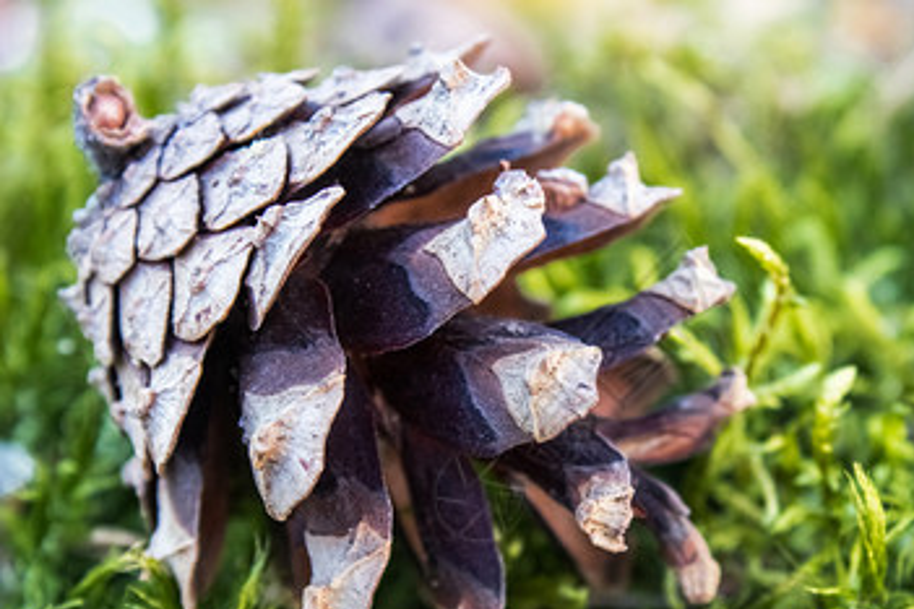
The Euclidean distance from the pine cone at pixel (376, 334) to the pale grey scale at pixel (285, 248) measures 0.8 cm.
